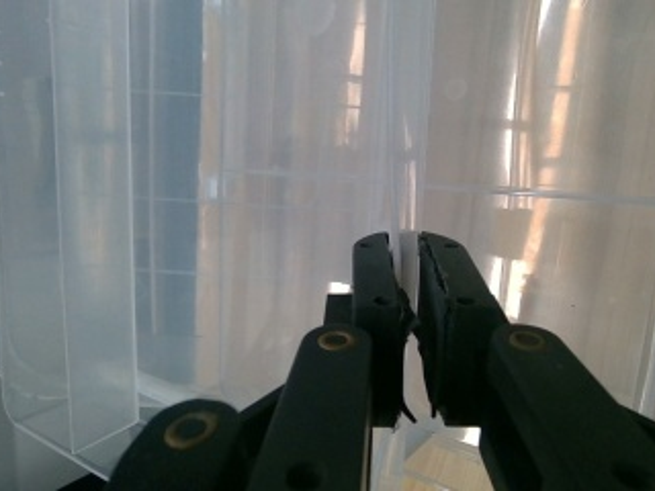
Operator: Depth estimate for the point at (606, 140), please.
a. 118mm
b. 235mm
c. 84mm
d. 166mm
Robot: b
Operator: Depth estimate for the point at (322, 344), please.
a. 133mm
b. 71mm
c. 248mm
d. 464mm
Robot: b
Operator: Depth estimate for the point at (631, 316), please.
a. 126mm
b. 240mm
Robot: b
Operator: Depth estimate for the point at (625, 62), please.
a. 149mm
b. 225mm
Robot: b
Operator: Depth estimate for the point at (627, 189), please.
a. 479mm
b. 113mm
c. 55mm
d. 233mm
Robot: d
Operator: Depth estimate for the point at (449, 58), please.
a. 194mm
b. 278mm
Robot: b
